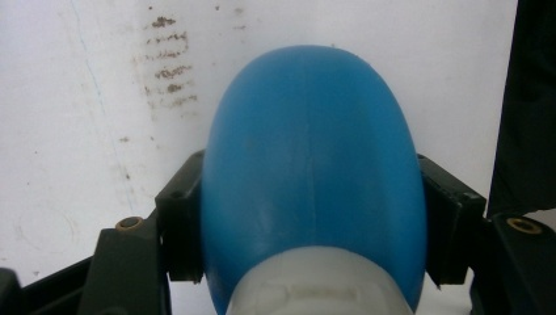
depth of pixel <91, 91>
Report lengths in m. 0.216 m, roughly.
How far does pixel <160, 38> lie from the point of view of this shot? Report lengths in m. Estimated at 0.202 m.
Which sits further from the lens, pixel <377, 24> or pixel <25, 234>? Pixel <25, 234>, by depth.
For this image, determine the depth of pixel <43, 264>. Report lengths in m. Estimated at 0.269 m.
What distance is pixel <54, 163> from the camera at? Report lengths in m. Looks like 0.237 m.
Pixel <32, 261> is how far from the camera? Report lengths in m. It's 0.269 m away.
